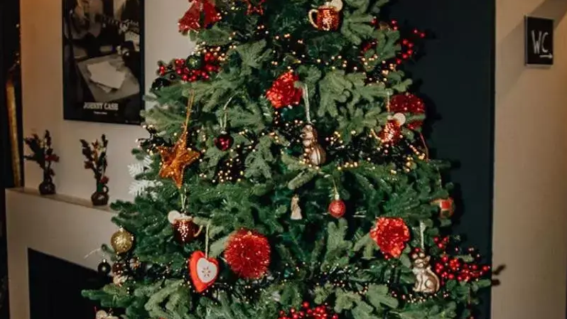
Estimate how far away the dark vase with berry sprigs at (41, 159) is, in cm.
457.0
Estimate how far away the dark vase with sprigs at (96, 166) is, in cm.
407.8
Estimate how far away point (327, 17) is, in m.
2.801
